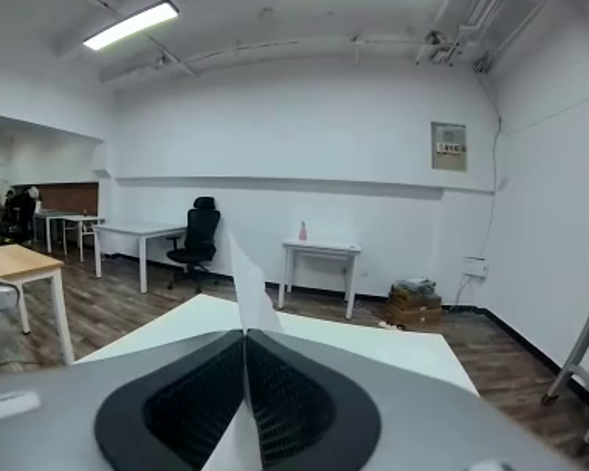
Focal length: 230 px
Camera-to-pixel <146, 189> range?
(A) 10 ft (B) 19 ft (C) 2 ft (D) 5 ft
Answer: (A) 10 ft
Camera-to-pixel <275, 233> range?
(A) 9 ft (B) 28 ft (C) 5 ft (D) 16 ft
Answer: (A) 9 ft
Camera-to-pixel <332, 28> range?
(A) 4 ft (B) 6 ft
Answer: (B) 6 ft
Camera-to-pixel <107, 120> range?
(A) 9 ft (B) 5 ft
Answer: (A) 9 ft
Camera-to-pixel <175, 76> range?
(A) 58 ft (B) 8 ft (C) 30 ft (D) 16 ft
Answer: (B) 8 ft
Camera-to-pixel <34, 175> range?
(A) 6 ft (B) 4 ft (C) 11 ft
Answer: (C) 11 ft
